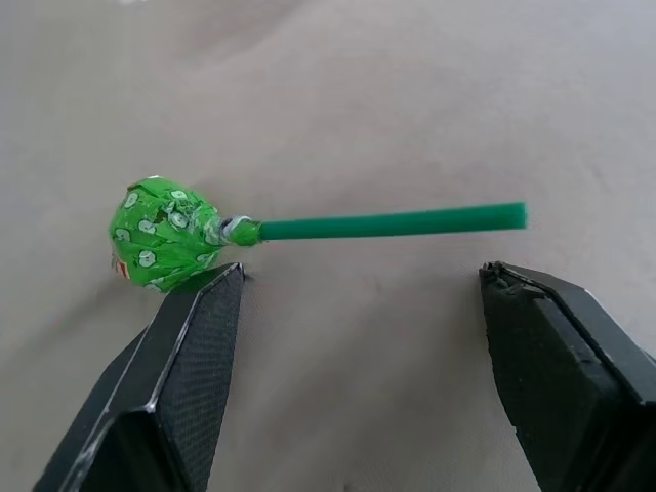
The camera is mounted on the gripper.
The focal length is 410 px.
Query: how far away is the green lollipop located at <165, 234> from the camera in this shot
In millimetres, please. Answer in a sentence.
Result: The depth of the green lollipop located at <165, 234> is 96 mm.
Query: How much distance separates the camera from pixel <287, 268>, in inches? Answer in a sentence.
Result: The distance from the camera to pixel <287, 268> is 4.2 in.
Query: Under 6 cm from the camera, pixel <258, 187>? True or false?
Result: False.
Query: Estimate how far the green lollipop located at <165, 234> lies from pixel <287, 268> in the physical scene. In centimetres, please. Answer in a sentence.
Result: The vector from pixel <287, 268> to the green lollipop located at <165, 234> has a length of 3.1 cm.
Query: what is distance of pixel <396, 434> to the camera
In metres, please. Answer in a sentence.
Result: Pixel <396, 434> lies at roughly 0.087 m from the camera.
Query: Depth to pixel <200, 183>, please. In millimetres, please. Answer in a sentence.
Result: Looking through the camera, pixel <200, 183> is about 125 mm away.
